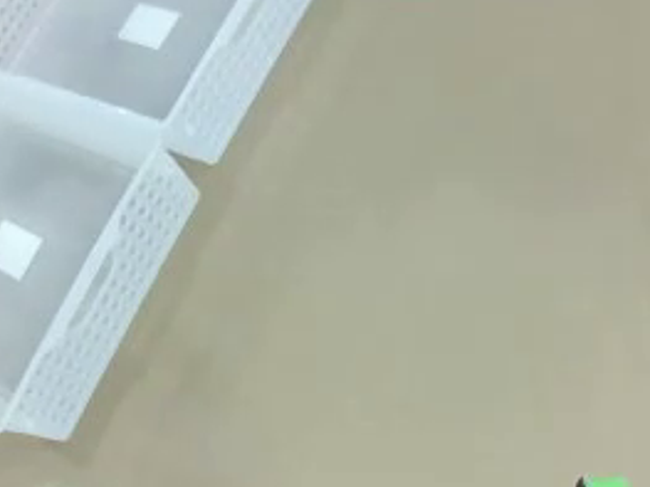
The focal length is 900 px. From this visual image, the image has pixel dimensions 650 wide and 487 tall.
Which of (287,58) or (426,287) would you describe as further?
(287,58)

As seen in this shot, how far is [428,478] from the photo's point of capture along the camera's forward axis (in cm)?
47.4

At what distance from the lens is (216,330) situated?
56.3 centimetres

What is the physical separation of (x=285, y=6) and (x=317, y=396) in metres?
0.274

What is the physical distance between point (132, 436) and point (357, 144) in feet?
0.776

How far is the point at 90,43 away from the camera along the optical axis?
71.8cm

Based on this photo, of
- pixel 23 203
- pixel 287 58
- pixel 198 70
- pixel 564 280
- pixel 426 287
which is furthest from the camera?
pixel 23 203

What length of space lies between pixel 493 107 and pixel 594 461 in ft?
0.745

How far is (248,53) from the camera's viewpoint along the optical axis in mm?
597

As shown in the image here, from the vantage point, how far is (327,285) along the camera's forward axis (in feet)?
1.787

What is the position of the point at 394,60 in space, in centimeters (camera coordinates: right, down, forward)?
(4.6, -12.2, 59.2)

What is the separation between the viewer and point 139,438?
1.812 ft

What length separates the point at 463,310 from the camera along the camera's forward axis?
50.6 centimetres

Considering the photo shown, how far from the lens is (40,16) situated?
2.468 ft

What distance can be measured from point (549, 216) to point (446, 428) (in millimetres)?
136

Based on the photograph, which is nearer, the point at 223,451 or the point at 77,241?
the point at 223,451

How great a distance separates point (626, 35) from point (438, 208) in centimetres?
16.3

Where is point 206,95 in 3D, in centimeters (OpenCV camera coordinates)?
(-7.7, -9.6, 57.3)

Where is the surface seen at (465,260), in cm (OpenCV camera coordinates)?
(8.2, 1.0, 51.7)

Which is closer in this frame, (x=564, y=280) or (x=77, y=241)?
(x=564, y=280)

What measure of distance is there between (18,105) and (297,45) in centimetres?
22.4

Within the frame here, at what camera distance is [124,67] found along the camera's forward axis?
690mm

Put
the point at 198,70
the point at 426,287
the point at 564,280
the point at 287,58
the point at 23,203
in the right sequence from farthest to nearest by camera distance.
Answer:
the point at 23,203, the point at 287,58, the point at 198,70, the point at 426,287, the point at 564,280
